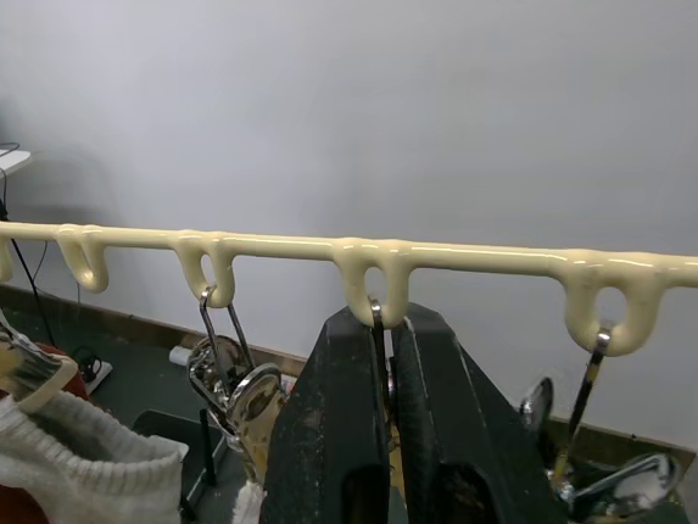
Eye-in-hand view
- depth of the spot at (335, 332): 8.4 cm
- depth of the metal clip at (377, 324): 8.9 cm
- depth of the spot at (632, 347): 9.1 cm
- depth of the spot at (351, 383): 7.0 cm
